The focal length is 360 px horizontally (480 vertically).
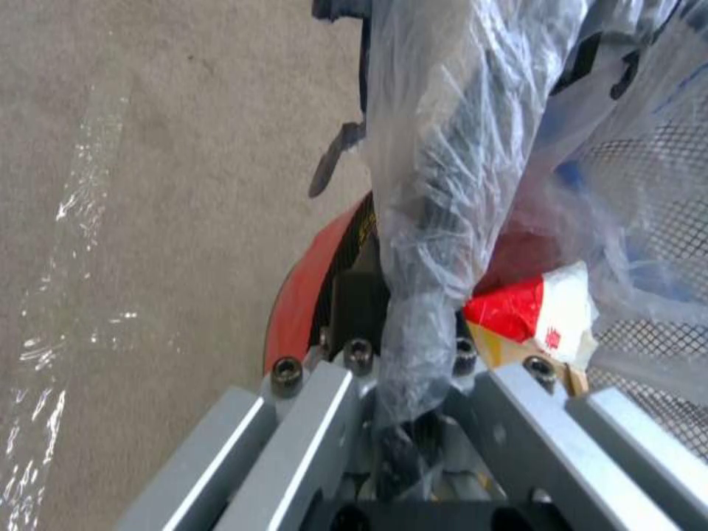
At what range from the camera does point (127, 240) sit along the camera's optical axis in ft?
1.391

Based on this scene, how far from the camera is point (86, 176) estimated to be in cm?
42.4

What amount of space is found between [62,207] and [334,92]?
1.527 ft

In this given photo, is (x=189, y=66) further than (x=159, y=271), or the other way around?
(x=189, y=66)

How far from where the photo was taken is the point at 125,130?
466 mm

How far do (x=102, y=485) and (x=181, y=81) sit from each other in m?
0.411

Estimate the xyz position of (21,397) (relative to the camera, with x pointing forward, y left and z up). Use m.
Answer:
(0.334, 0.314, -0.095)

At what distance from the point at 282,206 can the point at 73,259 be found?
263 millimetres

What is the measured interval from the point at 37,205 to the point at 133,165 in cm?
10.4

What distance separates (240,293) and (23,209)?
236mm

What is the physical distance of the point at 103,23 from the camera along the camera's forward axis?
0.499 m

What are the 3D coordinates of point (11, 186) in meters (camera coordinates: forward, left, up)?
(0.382, 0.369, 0.062)

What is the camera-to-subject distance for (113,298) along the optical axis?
1.304 ft

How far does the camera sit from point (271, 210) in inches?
21.17

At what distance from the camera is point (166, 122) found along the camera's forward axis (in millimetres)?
499

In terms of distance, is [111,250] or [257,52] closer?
[111,250]

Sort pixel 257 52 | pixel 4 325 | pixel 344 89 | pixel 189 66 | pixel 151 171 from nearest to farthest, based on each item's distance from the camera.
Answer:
pixel 4 325 < pixel 151 171 < pixel 189 66 < pixel 257 52 < pixel 344 89

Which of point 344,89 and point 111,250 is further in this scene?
point 344,89

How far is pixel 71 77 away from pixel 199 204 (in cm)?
19.4

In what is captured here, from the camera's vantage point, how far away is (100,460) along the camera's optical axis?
34.9cm

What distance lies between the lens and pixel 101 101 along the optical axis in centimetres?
46.2

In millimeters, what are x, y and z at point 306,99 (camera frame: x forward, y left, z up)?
(655, 88, 225)

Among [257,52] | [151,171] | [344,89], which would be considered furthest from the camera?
[344,89]
